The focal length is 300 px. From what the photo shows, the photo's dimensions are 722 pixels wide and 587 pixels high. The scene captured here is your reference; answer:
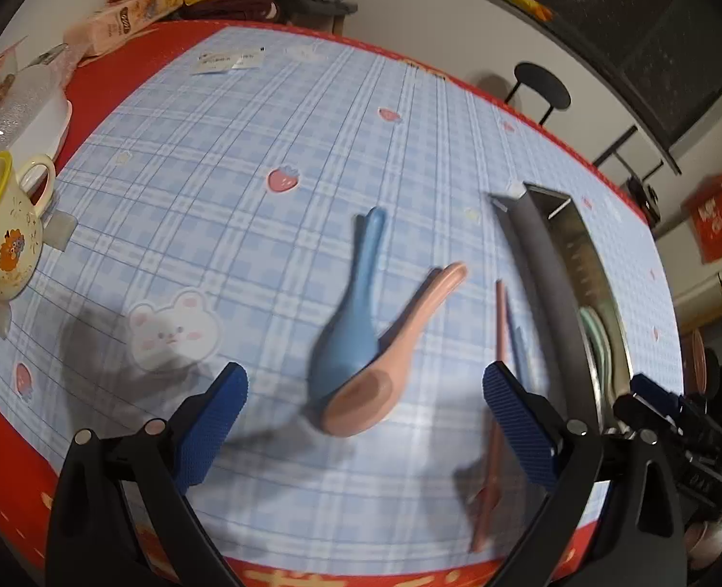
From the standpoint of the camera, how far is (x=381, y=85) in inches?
12.35

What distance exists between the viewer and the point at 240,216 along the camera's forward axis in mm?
196

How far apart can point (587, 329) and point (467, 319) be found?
15.3cm

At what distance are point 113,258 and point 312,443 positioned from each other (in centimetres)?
18.6

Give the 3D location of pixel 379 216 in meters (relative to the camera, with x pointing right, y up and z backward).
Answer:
(0.013, 0.056, -0.209)

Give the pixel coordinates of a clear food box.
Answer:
(25, 111)

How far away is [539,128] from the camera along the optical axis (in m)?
0.424

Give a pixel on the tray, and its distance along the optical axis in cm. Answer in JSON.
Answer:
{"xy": [558, 274], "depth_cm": 22.2}

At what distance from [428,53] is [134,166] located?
1170 mm

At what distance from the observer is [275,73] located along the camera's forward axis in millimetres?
273

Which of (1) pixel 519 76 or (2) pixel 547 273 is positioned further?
(1) pixel 519 76

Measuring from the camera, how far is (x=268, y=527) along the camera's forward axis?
0.128m

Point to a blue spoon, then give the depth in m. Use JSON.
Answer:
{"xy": [352, 312], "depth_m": 0.182}

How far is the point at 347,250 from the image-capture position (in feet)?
0.687

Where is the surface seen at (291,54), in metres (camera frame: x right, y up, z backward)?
(-0.098, 0.326, -0.300)

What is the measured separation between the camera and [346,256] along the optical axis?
0.208 metres

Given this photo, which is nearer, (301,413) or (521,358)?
(301,413)

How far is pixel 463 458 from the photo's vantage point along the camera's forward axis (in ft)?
0.573

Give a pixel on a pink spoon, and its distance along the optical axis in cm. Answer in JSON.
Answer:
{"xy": [390, 365], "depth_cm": 16.4}

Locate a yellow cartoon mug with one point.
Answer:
[6,236]

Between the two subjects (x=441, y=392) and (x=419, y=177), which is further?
(x=419, y=177)

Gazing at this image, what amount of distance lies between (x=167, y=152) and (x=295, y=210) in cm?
13.6
